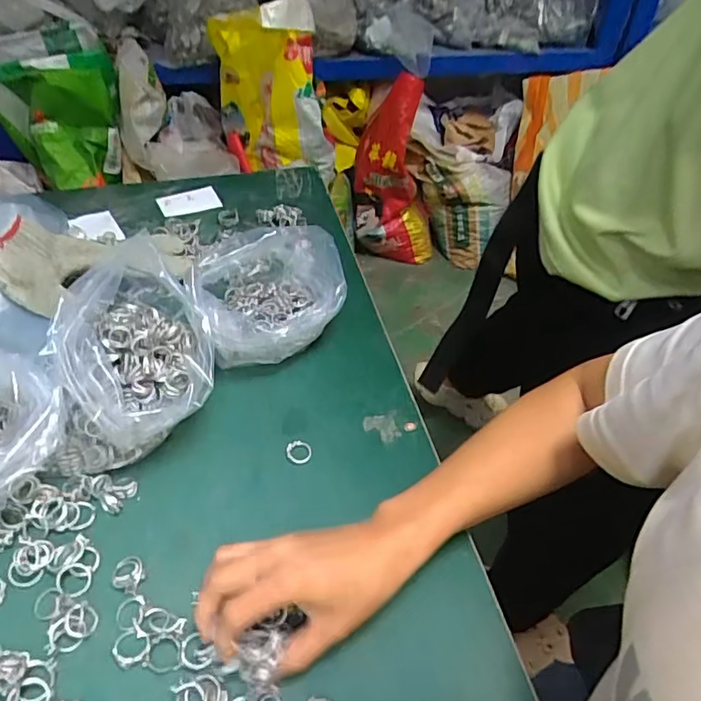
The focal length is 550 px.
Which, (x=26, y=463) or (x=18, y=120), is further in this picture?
(x=18, y=120)

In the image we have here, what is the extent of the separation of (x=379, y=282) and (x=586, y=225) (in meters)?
1.299

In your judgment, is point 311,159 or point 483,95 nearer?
point 311,159

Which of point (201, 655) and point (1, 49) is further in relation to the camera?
point (1, 49)

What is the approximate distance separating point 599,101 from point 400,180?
4.026 feet

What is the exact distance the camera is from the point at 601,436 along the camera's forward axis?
13.76 inches

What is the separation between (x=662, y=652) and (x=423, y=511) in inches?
6.10

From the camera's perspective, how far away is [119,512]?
0.417 metres

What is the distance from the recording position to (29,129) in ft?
4.645

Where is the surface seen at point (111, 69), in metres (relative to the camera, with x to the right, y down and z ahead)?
(-0.616, -0.727, 1.419)

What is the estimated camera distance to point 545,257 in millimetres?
548

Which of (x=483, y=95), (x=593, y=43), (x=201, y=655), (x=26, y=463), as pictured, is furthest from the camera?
(x=483, y=95)

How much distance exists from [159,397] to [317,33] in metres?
1.459

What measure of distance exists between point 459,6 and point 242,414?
5.768ft

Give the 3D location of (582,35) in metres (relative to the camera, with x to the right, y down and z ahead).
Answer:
(0.766, -1.040, 1.815)

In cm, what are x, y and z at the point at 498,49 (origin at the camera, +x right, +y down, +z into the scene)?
(46.5, -94.6, 172.9)

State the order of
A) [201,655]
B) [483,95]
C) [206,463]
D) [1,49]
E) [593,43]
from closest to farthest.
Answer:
[201,655] < [206,463] < [1,49] < [593,43] < [483,95]

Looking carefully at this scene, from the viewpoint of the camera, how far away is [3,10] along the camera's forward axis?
1423 mm

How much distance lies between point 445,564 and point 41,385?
1.089ft

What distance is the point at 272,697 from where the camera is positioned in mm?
333

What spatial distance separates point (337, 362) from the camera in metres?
0.533

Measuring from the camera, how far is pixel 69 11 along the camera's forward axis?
1469 millimetres

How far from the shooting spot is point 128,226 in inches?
26.74
